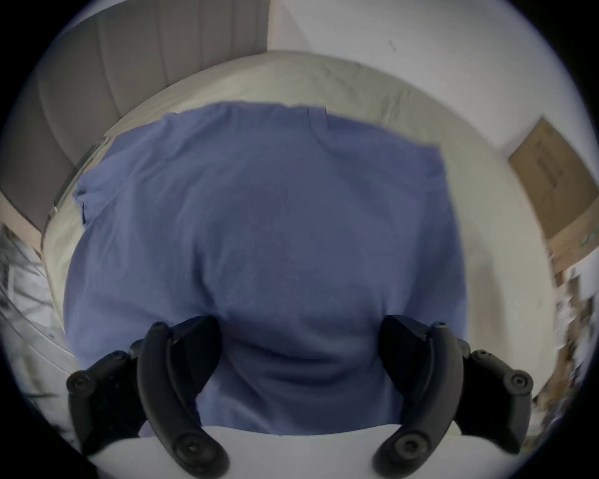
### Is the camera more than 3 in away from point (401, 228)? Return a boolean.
True

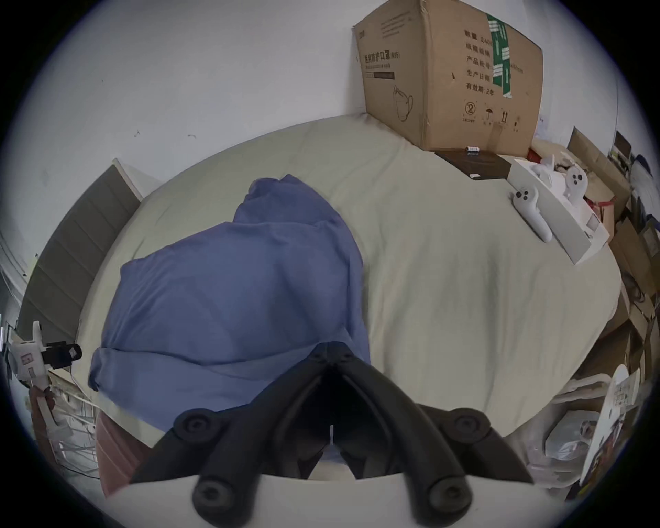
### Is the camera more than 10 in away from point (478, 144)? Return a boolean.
True

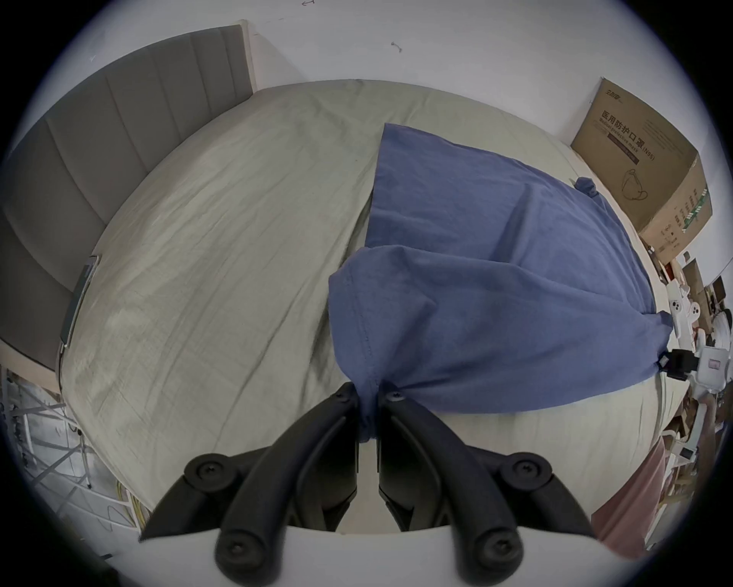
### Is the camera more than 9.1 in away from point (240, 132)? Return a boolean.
True

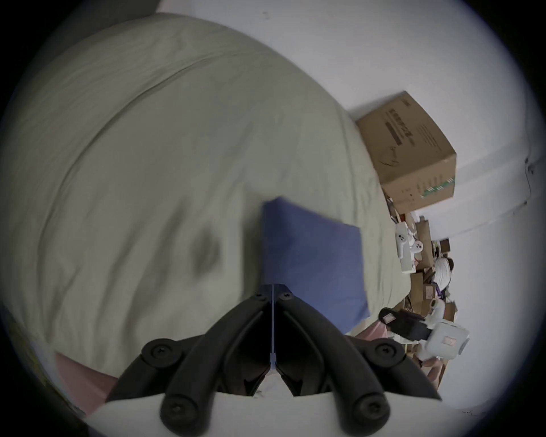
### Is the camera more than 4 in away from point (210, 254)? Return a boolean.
True

